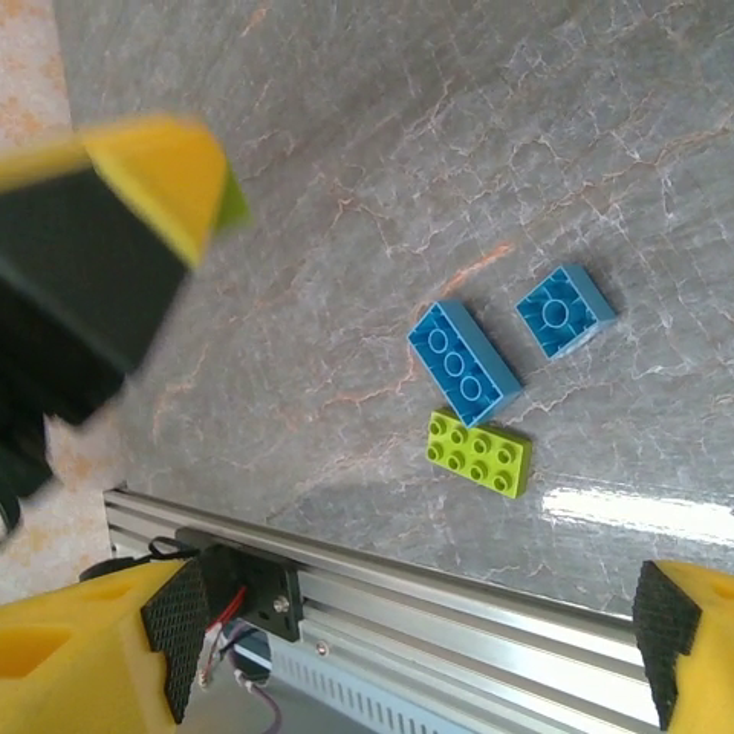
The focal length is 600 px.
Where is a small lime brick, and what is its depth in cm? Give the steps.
Position in the image: (477, 456)
Edge pixels: (469, 479), (487, 425)
Apparent size = sqrt((487 - 469)**2 + (479 - 425)**2) = 57 px
True size ~ 3.3 cm
Distance = focal length * true size / apparent size = 600 * 3.3 / 57 = 34.7 cm
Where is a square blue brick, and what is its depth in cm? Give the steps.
Position in the image: (565, 309)
Edge pixels: (531, 333), (597, 285)
Apparent size = sqrt((597 - 531)**2 + (333 - 285)**2) = 82 px
True size ~ 3.7 cm
Distance = focal length * true size / apparent size = 600 * 3.7 / 82 = 27.1 cm
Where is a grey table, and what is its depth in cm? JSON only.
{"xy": [685, 152], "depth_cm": 24.9}
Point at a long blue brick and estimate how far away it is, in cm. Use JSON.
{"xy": [464, 363], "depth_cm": 31.6}
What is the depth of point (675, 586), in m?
0.080
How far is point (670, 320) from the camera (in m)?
0.262
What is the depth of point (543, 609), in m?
0.330
